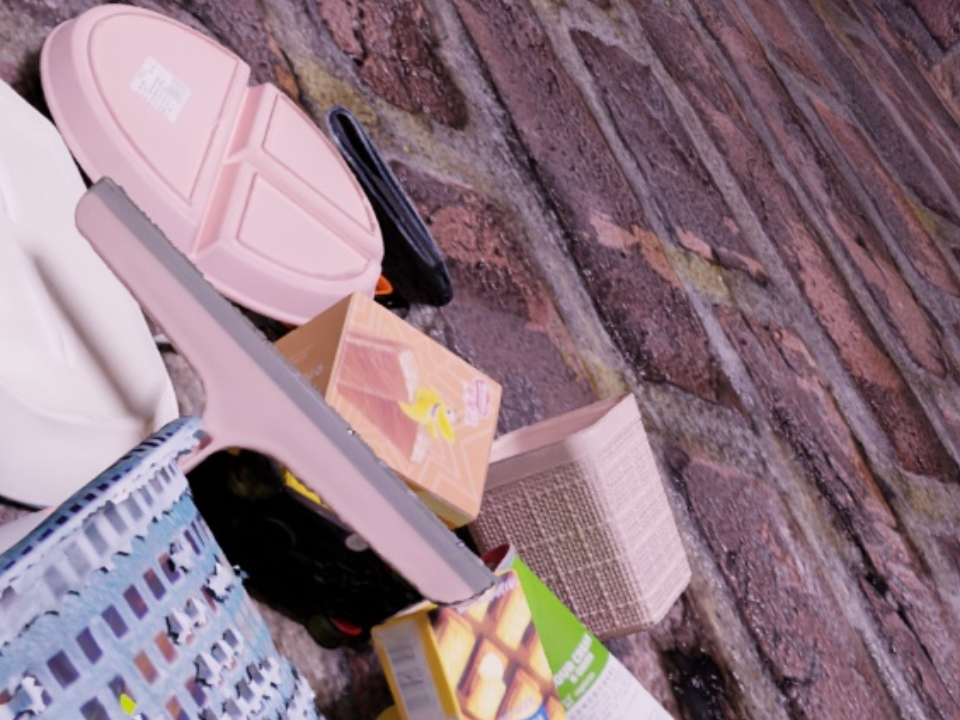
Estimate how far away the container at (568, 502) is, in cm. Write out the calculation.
Endpoints: (540, 422), (612, 638)
Actual size ≈ 12.2 cm
Apparent size = √((612 − 540)² + (638 − 422)²) = 228 px
Focal length ≈ 1560 px
Depth = focal length × actual size / apparent size = 1560 × 12.2 / 228 = 83.5 cm
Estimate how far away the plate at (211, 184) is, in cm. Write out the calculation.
Endpoints: (62, 22), (371, 292)
Actual size ≈ 22.7 cm
Apparent size = √((371 − 62)² + (292 − 22)²) = 410 px
Depth = focal length × actual size / apparent size = 1560 × 22.7 / 410 = 86.4 cm
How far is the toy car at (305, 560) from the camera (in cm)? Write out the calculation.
Endpoints: (197, 467), (373, 627)
Actual size ≈ 10.7 cm
Apparent size = √((373 − 197)² + (627 − 467)²) = 238 px
Depth = focal length × actual size / apparent size = 1560 × 10.7 / 238 = 70.1 cm
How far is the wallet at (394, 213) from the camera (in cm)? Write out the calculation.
Endpoints: (344, 108), (401, 307)
Actual size ≈ 12.9 cm
Apparent size = √((401 − 344)² + (307 − 108)²) = 207 px
Depth = focal length × actual size / apparent size = 1560 × 12.9 / 207 = 97.2 cm
